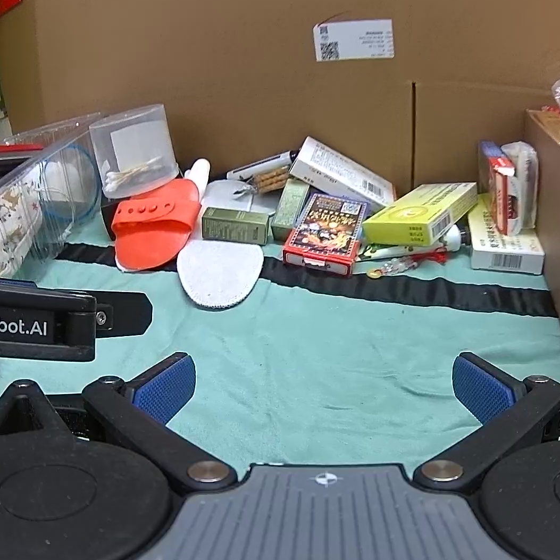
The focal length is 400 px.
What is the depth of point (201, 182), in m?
0.422
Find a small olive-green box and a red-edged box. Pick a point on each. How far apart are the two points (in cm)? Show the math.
Small olive-green box: at (222, 224), depth ~ 35.5 cm
Red-edged box: at (325, 235), depth ~ 34.2 cm
Offset in the image plane ~ 9.5 cm
Depth offset = 35.5 - 34.2 = 1.3 cm
Distance = sqrt(offset in the image plane**2 + depth offset**2) = sqrt(9.5**2 + 1.3**2) = 9.6 cm
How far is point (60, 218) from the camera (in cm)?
38.2
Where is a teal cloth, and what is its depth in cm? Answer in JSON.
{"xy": [304, 377], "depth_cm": 24.0}
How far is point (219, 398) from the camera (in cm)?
22.5
